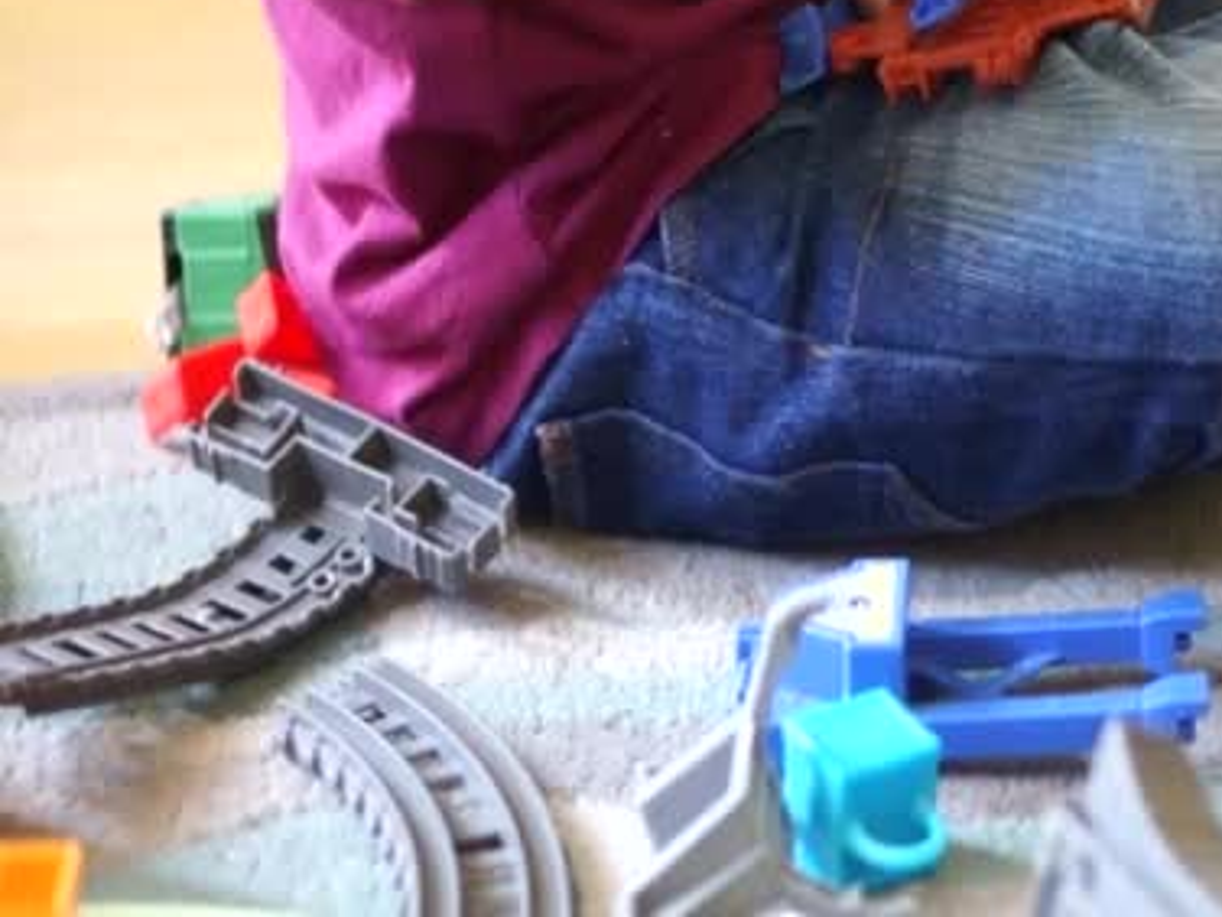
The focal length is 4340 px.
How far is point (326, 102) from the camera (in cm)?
109.0
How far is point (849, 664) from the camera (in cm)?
100.2
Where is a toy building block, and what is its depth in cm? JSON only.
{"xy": [999, 668], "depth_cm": 102.9}
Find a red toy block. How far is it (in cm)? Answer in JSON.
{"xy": [983, 24], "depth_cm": 111.1}
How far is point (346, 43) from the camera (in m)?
1.069
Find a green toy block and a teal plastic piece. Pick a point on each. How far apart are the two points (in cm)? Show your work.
Green toy block: at (212, 265), depth ≈ 116.6 cm
Teal plastic piece: at (862, 791), depth ≈ 95.5 cm
Offset in the image plane ≈ 21.2 cm
Depth offset = 116.6 − 95.5 = 21.1 cm
Straight-line distance = √(offset in the image plane² + depth offset²) = √(21.2² + 21.1²) = 29.9 cm
